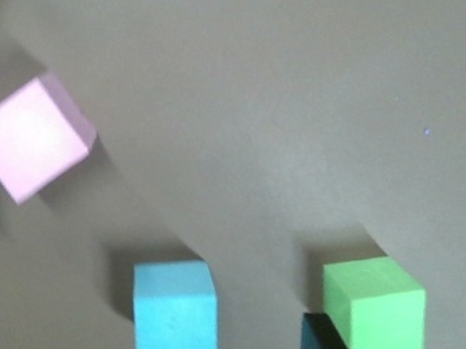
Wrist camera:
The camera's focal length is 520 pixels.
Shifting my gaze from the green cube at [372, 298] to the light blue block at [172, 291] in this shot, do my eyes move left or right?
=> left
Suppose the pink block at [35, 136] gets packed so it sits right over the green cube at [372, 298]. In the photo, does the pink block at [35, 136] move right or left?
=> right
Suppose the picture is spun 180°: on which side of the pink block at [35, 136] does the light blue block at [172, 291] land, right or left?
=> left
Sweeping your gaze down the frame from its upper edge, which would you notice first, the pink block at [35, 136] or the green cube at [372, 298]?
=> the pink block
